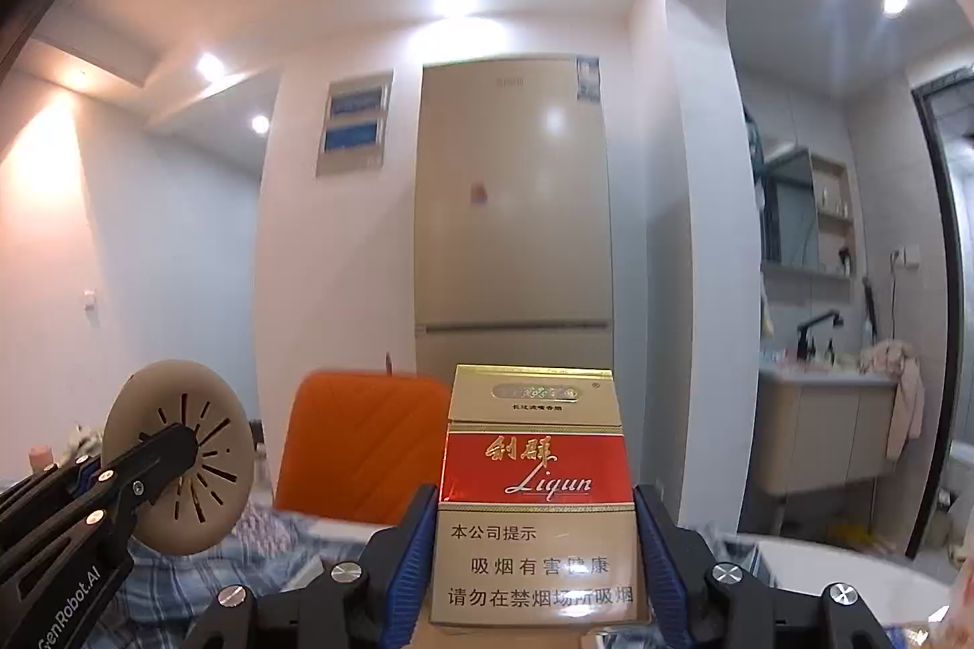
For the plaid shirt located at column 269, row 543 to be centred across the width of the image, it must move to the right.
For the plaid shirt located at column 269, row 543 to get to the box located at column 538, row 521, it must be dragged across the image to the right.
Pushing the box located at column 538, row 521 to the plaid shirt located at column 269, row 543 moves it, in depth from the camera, farther
